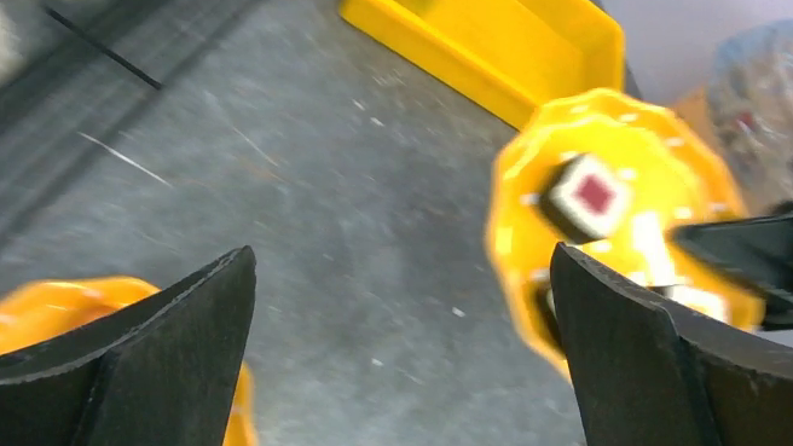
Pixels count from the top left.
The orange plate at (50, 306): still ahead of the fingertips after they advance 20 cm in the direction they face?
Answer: No.
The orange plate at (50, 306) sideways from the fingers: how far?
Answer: 22.1 cm left.
